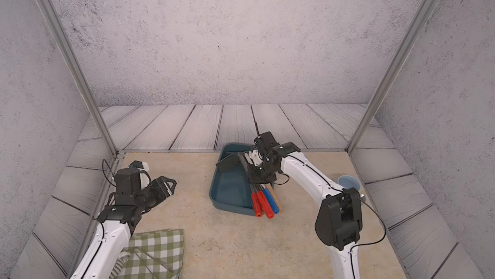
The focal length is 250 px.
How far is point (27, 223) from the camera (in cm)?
70.7
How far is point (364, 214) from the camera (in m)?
1.007
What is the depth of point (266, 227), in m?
0.967
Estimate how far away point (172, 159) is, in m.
1.216
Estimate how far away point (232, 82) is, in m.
1.002
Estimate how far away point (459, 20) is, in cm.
69.5
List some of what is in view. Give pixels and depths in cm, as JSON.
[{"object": "green white checkered cloth", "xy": [153, 270], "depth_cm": 85.9}]
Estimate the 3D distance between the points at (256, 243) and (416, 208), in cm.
56.6
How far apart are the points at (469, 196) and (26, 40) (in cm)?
130.4
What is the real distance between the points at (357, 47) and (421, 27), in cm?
18.6
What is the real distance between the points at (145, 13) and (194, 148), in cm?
61.9
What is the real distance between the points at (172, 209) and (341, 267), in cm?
64.6
